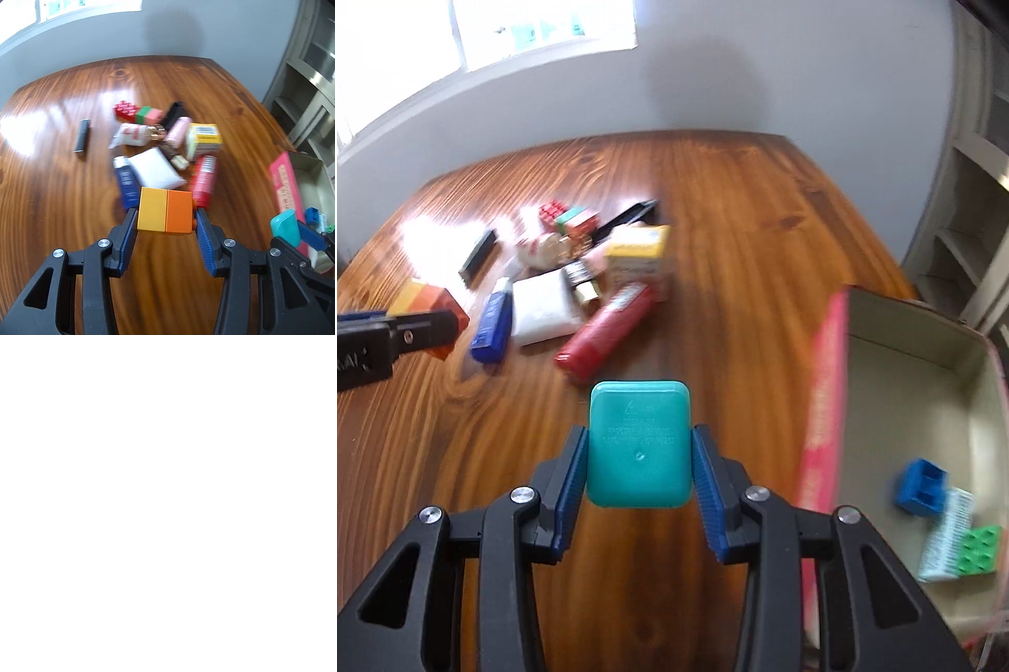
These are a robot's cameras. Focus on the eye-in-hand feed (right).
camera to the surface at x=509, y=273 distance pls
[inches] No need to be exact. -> Its depth is about 12in.
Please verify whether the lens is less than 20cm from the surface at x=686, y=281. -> no
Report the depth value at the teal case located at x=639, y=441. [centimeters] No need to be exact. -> Estimated at 11cm.
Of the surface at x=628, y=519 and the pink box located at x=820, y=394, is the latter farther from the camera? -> yes
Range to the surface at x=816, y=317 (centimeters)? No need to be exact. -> Approximately 26cm.
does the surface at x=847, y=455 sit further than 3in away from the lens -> yes
